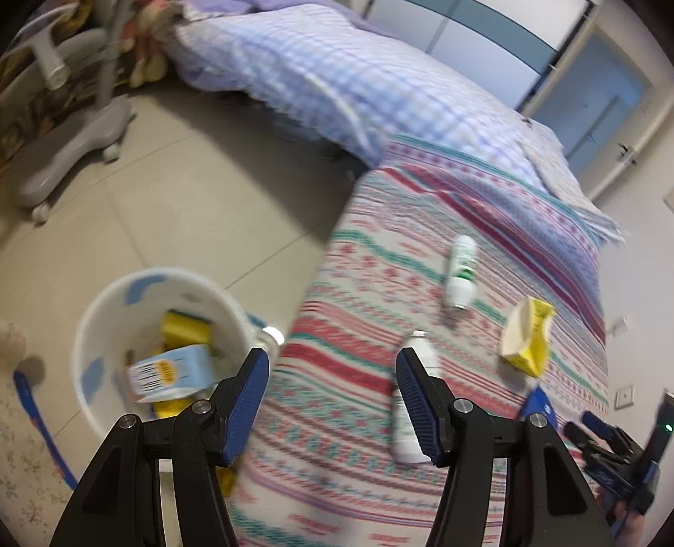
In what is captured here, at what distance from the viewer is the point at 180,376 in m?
0.24

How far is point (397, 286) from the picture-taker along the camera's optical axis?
28.6 cm

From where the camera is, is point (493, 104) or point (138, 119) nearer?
point (138, 119)

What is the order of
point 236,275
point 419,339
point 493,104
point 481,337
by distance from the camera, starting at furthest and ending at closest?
point 493,104
point 236,275
point 481,337
point 419,339

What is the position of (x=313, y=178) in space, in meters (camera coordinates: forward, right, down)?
(0.825, -0.075, -0.305)

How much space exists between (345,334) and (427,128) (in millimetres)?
415

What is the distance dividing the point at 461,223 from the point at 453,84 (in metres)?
0.64

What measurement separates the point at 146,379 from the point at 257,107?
3.468 ft

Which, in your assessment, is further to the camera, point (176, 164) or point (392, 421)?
point (176, 164)

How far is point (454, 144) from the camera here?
42.3 cm

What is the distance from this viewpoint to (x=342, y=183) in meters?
0.85

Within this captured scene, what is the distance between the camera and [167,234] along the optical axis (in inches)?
22.14

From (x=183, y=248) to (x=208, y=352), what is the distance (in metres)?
0.40

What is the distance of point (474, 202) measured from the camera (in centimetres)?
37.8

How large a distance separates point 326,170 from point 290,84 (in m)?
0.37

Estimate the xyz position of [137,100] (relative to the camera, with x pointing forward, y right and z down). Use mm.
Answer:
(808, -932, -833)

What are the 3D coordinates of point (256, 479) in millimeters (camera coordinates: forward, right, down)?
(155, -62, 157)

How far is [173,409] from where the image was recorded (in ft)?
0.83

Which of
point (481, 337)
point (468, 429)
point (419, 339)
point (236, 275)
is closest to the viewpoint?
point (468, 429)

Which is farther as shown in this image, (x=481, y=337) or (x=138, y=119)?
(x=138, y=119)

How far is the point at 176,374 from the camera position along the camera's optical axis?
0.782 feet

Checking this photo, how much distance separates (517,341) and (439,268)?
149mm

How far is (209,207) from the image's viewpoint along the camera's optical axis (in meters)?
0.64
